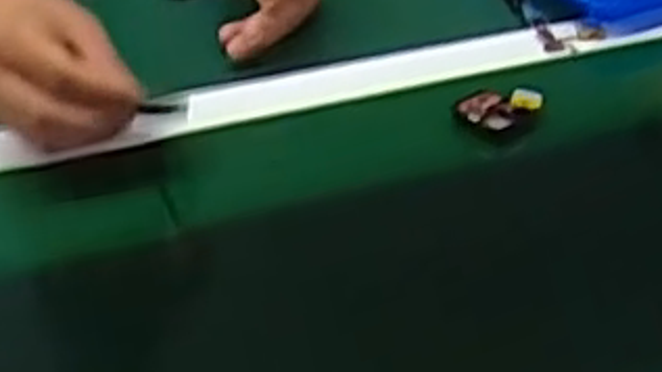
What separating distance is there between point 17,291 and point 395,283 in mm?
435

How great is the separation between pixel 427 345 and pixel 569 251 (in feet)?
0.711

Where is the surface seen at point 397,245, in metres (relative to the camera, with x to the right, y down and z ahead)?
(0.082, 0.073, 1.448)

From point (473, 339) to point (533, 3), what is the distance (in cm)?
69.4

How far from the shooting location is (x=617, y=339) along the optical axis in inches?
56.54

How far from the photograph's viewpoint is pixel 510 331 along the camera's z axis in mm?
1463

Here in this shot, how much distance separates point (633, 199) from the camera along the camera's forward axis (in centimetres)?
140.6

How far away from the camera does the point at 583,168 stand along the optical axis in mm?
1405

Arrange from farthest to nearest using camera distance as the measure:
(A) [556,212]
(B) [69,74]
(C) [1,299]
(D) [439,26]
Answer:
(A) [556,212] → (C) [1,299] → (D) [439,26] → (B) [69,74]

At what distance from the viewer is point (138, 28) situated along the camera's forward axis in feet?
2.902

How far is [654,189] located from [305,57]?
656 millimetres

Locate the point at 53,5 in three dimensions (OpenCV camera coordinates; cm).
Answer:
(-15.8, -10.4, 72.2)

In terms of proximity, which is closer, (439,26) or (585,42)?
(585,42)

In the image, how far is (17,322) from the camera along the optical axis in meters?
1.306

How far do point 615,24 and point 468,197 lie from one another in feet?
2.017

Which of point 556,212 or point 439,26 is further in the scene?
point 556,212

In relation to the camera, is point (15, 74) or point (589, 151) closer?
point (15, 74)

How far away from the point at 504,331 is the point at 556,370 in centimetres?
8.3

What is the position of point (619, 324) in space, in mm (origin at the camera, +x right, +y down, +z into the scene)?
(357, 172, 1432)

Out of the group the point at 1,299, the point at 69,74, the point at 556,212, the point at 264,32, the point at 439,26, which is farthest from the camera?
the point at 556,212

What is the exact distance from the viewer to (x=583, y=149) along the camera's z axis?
1402mm

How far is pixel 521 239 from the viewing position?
1.437 m

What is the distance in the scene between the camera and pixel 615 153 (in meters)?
1.403
